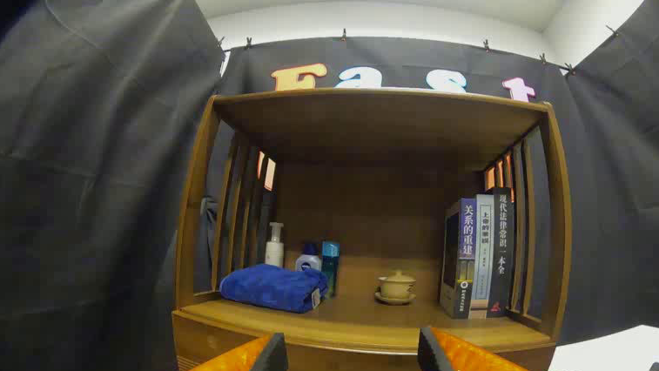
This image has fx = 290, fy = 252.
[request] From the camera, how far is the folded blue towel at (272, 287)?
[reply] approx. 44.5 cm
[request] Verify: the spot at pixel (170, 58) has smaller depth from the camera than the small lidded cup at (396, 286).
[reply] no
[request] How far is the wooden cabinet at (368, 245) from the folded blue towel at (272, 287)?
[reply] approx. 30.6 cm
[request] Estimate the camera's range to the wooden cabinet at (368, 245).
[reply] approx. 68.0 cm
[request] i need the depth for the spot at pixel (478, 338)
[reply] approx. 29.2 cm
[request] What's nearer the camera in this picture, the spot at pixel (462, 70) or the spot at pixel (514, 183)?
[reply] the spot at pixel (514, 183)
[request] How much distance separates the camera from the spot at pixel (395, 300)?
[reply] approx. 53.3 cm
